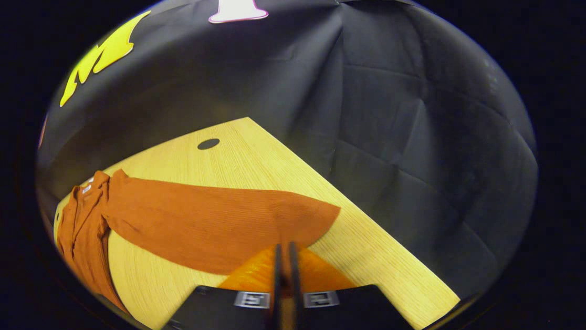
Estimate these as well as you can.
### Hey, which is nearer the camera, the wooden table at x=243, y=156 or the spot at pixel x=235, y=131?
The wooden table at x=243, y=156 is closer.

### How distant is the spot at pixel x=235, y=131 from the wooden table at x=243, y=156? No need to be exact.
Roughly 16 cm.

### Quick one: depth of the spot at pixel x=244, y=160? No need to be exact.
Somewhere near 28 cm.

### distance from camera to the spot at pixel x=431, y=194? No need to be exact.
It's roughly 44 cm from the lens.

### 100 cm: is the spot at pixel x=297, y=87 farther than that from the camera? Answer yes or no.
no

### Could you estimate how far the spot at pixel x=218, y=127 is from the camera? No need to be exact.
Roughly 45 cm from the viewpoint.

